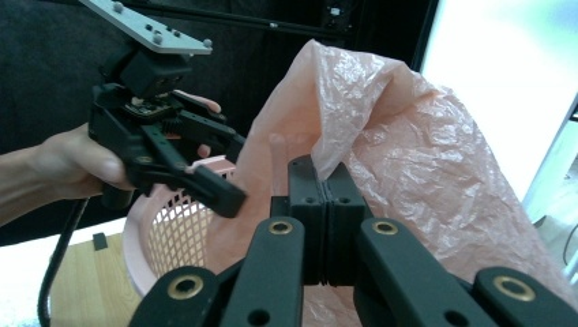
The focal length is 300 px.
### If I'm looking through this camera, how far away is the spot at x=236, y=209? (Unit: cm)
19.0 cm

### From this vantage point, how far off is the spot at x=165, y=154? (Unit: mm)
200 mm

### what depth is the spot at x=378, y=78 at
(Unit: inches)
4.8 in

